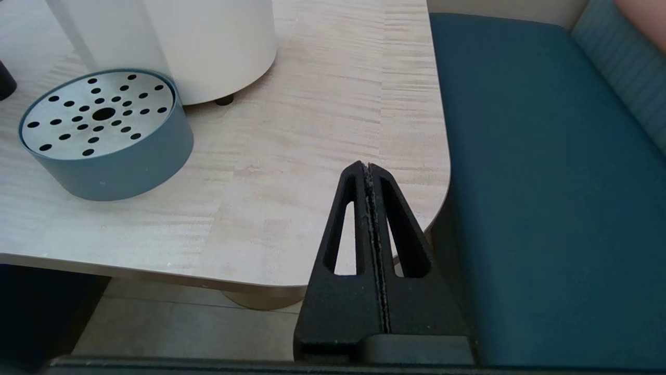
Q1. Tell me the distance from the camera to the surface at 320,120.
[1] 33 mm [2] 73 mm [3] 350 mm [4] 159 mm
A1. [3]

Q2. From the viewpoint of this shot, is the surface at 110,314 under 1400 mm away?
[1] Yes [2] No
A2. [1]

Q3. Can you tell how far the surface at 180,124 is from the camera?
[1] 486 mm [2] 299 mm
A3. [2]

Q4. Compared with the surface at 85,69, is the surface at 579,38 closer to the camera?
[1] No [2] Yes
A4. [1]

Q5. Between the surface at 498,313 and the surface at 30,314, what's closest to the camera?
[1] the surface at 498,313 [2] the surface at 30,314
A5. [1]

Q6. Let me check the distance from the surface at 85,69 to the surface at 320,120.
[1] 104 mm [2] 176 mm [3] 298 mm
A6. [3]

